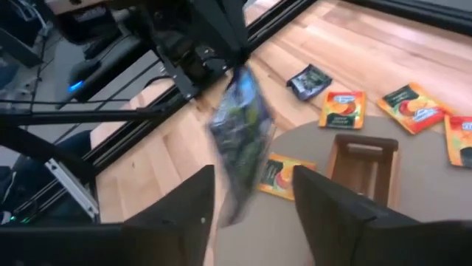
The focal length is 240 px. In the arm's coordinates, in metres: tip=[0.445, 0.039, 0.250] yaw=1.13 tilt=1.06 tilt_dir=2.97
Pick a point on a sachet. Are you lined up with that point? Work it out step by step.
Sachet: at (240, 137)
Where the gripper would land if lowered vertically: (332, 261)
Error right in the image ≈ -0.005 m
Error up in the image ≈ 0.018 m
Image right, in the arm's axes = (cos(yaw), sin(yaw)) = (cos(1.13), sin(1.13)) = (0.427, 0.904)
Image up, in the arm's axes = (-sin(yaw), cos(yaw)) = (-0.904, 0.427)
Move = error right × image right + error up × image up = -0.005 × (0.427, 0.904) + 0.018 × (-0.904, 0.427) = (-0.018, 0.003) m
Target = tip + move = (0.445, 0.039) + (-0.018, 0.003) = (0.427, 0.042) m
Distance to move = √((-0.018)² + 0.003²) = 0.018 m
Lined up (within 0.02 m)? 0.018 < 0.02, so yes
